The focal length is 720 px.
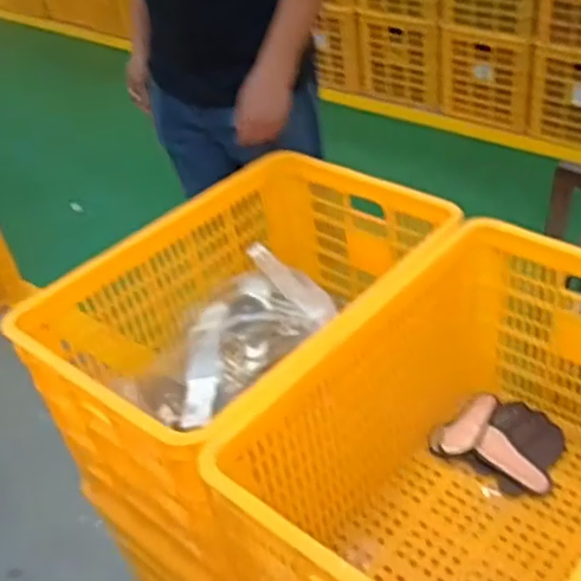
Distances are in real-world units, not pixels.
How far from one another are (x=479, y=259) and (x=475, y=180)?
1540 millimetres

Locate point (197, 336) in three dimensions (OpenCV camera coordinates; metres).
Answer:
(-0.154, 0.078, 1.239)

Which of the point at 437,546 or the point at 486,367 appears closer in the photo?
the point at 437,546

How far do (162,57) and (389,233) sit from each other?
58.4cm

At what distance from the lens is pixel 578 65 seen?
253.9cm

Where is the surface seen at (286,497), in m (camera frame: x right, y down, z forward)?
(-0.003, 0.277, 0.970)

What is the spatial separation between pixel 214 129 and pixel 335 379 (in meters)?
0.740

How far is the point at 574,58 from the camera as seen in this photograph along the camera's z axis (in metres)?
2.540

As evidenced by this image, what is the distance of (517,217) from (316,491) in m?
1.744

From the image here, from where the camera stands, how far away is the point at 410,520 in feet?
3.692

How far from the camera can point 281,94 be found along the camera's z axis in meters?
1.281

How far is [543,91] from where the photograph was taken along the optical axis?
269.3 cm

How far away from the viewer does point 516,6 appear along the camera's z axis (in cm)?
259.6

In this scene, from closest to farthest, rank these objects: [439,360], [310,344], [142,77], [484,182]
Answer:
[310,344] < [439,360] < [142,77] < [484,182]

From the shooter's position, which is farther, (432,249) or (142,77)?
(142,77)

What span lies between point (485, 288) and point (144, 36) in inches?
33.63

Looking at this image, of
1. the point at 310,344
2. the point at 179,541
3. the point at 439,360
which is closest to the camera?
the point at 310,344

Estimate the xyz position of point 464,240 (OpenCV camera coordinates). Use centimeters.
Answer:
(26.1, -7.4, 106.5)

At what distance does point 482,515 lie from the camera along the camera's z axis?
1.111m

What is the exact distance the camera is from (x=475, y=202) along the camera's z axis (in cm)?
259.3

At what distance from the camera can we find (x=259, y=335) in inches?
46.93

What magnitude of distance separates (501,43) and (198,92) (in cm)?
167.2
